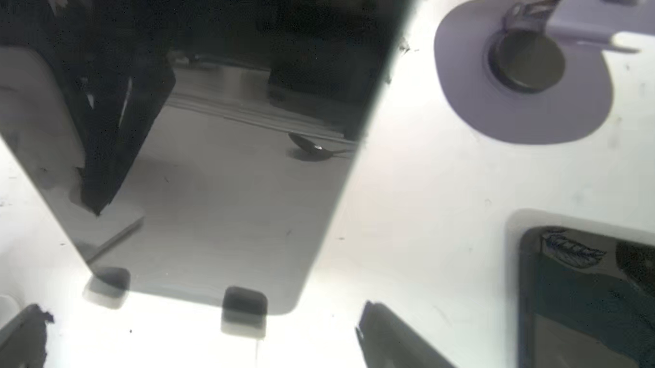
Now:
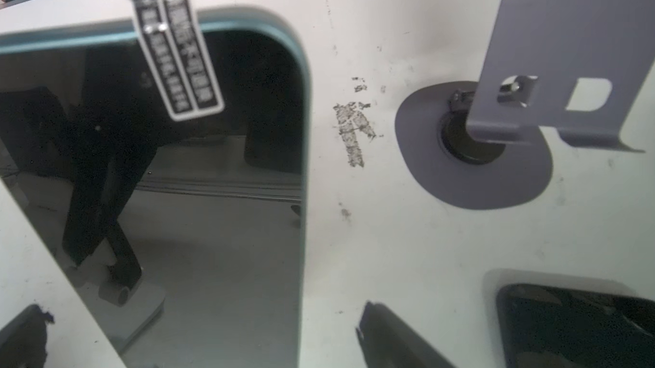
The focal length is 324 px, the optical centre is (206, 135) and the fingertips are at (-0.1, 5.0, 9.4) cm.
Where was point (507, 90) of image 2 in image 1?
out of view
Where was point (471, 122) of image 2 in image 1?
[556, 22]
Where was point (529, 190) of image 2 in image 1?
[579, 128]
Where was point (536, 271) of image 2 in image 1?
[570, 215]
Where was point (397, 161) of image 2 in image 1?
[431, 81]
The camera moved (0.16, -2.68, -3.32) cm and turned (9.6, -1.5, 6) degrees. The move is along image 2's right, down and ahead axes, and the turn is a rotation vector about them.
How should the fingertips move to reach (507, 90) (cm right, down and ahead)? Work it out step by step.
Same point in image 1: out of view, so can't triangulate
Depth by eye ~ 15.0 cm
Right of the camera = (x - centre x) * depth / focal length = (507 - 206) * 15.0 / 324 = 13.9 cm
Down from the camera = (y - centre y) * depth / focal length = (90 - 135) * 15.0 / 324 = -2.1 cm
Offset = (right, down, depth) - fingertips = (13.9, -2.1, 15.0) - (-0.1, 5.0, 9.4) = (14.0, -7.1, 5.6) cm
Between the fingers? no
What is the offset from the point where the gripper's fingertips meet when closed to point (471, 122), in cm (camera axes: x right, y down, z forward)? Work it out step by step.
Same point in image 1: (556, 22)
Lens distortion: small
Without the rotation = (556, 22) rotated by (-9.6, 1.5, -6) degrees = (545, 43)
Shift in y = 43 - 122 = -79 px
Pixels from centre = 43 - 135 = -92 px
Depth = (focal length * move down - pixels from centre * move ahead) / shift = (324 * (-2.68) - (-92) * (-3.32)) / (-79) = (-868.32 - 305.44) / (-79) = -1173.76 / (-79) = 14.9 cm
Right of the camera = (x - centre x) * depth / focal length = (471 - 206) * 14.9 / 324 = 12.2 cm
Down from the camera = (y - centre y) * depth / focal length = (122 - 135) * 14.9 / 324 = -0.6 cm
Offset = (right, down, depth) - fingertips = (12.2, -0.6, 14.9) - (-0.1, 5.0, 9.4) = (12.3, -5.6, 5.5) cm
Between the fingers? no
